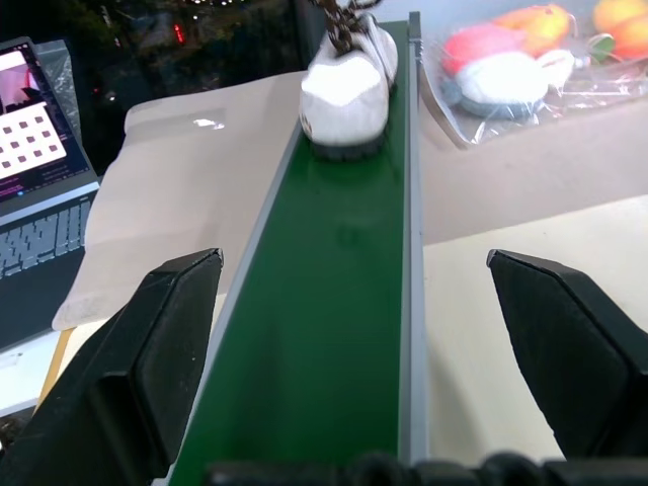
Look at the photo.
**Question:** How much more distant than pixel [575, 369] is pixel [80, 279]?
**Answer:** It's 27.1 cm farther away.

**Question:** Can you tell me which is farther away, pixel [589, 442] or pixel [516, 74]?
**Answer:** Probably pixel [516, 74].

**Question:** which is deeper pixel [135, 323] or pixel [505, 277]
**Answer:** Pixel [505, 277] is further.

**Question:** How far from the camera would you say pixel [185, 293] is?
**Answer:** Estimated at 7.8 cm.

